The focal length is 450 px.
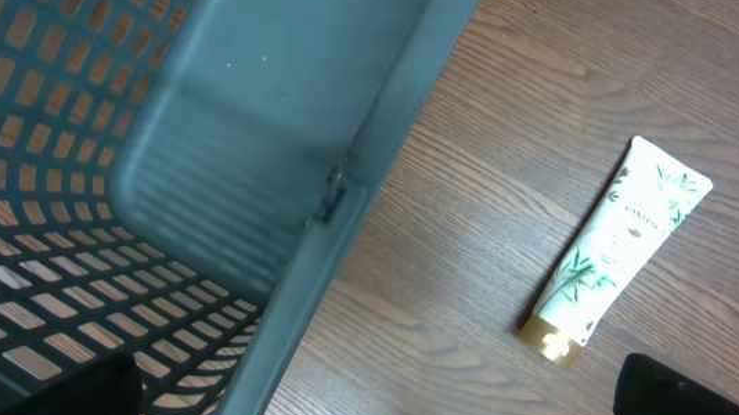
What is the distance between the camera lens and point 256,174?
17.77 inches

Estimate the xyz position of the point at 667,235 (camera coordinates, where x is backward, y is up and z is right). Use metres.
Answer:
(-0.385, -0.025, 0.259)

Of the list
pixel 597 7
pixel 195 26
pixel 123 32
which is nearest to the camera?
pixel 123 32

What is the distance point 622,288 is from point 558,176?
0.11 metres

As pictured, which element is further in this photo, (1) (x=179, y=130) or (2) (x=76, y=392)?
(1) (x=179, y=130)

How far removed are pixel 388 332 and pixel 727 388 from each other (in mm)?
306

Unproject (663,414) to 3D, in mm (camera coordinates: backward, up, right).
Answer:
(-77, -36, 52)

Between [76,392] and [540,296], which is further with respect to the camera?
[540,296]

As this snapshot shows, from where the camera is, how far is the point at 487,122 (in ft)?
1.41

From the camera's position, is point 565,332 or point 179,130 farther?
point 179,130

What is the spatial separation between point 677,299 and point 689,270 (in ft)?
0.09

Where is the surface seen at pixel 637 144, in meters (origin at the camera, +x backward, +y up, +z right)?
(-0.406, 0.057, 0.244)

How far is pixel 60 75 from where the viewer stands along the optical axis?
354mm

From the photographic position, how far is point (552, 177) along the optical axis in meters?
0.42

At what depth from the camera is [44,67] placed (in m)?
0.34

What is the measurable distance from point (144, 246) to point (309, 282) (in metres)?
0.35

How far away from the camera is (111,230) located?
0.43 metres

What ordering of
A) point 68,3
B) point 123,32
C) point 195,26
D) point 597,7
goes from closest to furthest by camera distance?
1. point 68,3
2. point 123,32
3. point 597,7
4. point 195,26

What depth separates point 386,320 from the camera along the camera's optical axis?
1.412 feet

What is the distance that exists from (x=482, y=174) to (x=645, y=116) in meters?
0.16

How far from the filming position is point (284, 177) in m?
0.45

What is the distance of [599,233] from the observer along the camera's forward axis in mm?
386

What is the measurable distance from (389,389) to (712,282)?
1.014ft
